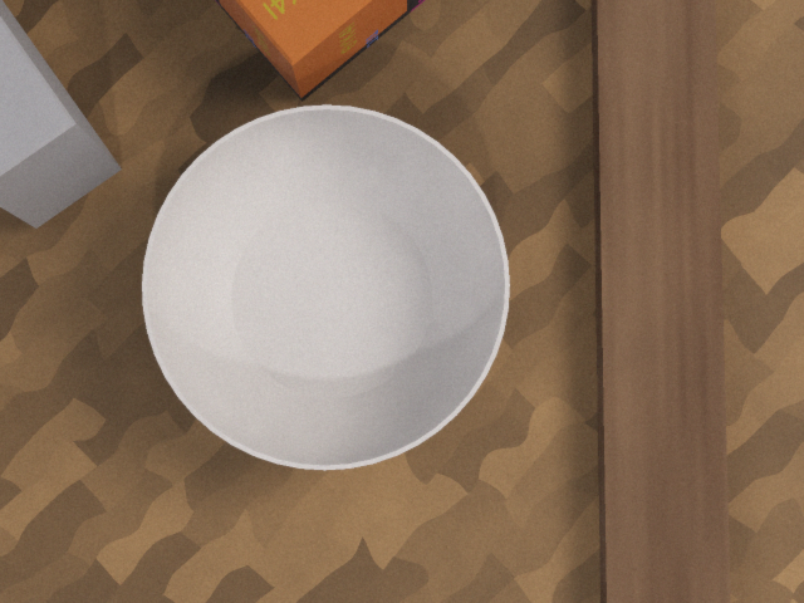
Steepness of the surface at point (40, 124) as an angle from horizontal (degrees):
0
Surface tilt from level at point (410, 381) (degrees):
36
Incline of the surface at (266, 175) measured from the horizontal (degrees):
44
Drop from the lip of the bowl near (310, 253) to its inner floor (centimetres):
2.8
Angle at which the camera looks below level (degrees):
84
